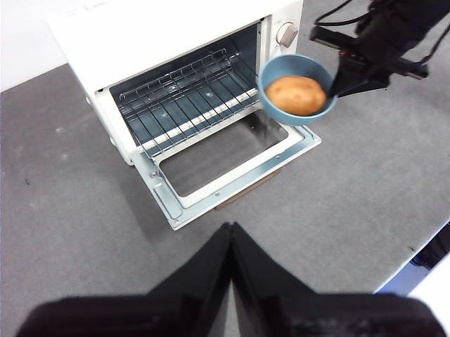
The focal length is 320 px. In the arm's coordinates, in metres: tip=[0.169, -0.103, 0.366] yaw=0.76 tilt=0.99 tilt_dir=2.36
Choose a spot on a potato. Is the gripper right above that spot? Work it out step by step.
Potato: pixel (295, 95)
Spot straight below the gripper: below the picture
Offset right in the picture ≈ 0.087 m
Offset up in the picture ≈ 0.325 m
Picture right, in the arm's axes = (cos(yaw), sin(yaw)) = (cos(0.76), sin(0.76)) = (0.725, 0.689)
Picture up, in the arm's axes = (-sin(yaw), cos(yaw)) = (-0.689, 0.725)
Move = offset right · picture right + offset up · picture up = 0.087 · (0.725, 0.689) + 0.325 · (-0.689, 0.725) = (-0.161, 0.296) m
Goal = tip + move = (0.169, -0.103) + (-0.161, 0.296) = (0.008, 0.193) m
Length of the move = √((-0.161)² + 0.296²) = 0.337 m
Lined up (within 0.02 m)? 0.337 ≥ 0.02, so no
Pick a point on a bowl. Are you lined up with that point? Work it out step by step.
Bowl: pixel (281, 113)
Spot straight below the gripper: below the picture
Offset right in the picture ≈ 0.064 m
Offset up in the picture ≈ 0.297 m
Picture right, in the arm's axes = (cos(yaw), sin(yaw)) = (cos(0.76), sin(0.76)) = (0.725, 0.689)
Picture up, in the arm's axes = (-sin(yaw), cos(yaw)) = (-0.689, 0.725)
Move = offset right · picture right + offset up · picture up = 0.064 · (0.725, 0.689) + 0.297 · (-0.689, 0.725) = (-0.158, 0.259) m
Goal = tip + move = (0.169, -0.103) + (-0.158, 0.259) = (0.011, 0.156) m
Length of the move = √((-0.158)² + 0.259²) = 0.303 m
Lined up (within 0.02 m)? 0.303 ≥ 0.02, so no
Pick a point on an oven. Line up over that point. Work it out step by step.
Oven: pixel (176, 42)
Spot straight below the gripper: below the picture
Offset right in the picture ≈ -0.082 m
Offset up in the picture ≈ 0.361 m
Picture right, in the arm's axes = (cos(yaw), sin(yaw)) = (cos(0.76), sin(0.76)) = (0.725, 0.689)
Picture up, in the arm's axes = (-sin(yaw), cos(yaw)) = (-0.689, 0.725)
Move = offset right · picture right + offset up · picture up = -0.082 · (0.725, 0.689) + 0.361 · (-0.689, 0.725) = (-0.308, 0.205) m
Goal = tip + move = (0.169, -0.103) + (-0.308, 0.205) = (-0.139, 0.102) m
Length of the move = √((-0.308)² + 0.205²) = 0.370 m
Lined up before the move (within 0.02 m)? 0.370 ≥ 0.02, so no
